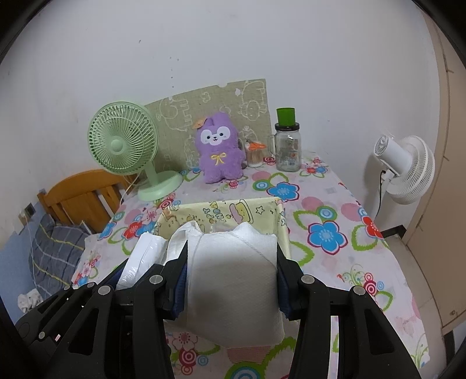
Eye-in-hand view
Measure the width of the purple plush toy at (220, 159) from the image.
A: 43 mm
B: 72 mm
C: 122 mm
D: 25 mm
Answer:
C
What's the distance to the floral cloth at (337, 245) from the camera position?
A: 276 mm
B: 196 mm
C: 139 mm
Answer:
A
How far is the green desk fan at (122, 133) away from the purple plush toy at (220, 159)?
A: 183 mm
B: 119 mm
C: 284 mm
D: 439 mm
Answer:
C
